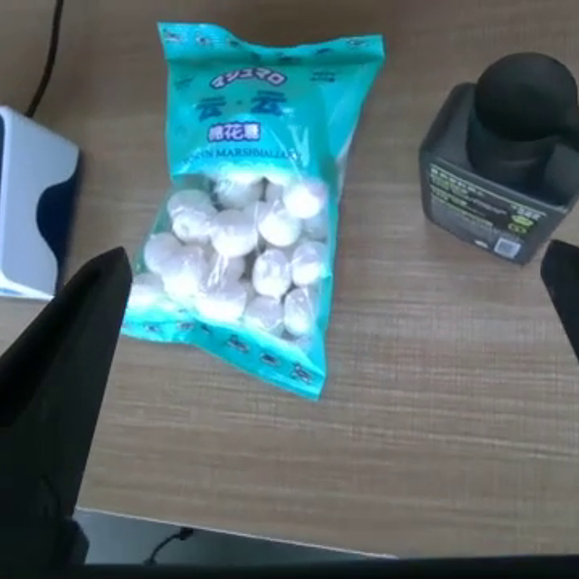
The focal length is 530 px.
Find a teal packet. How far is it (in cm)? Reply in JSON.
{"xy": [266, 102], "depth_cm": 28.2}
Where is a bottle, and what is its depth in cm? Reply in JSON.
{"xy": [515, 147], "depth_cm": 17.0}
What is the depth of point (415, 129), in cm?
31.7
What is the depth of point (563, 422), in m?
0.271
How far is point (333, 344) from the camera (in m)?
0.307
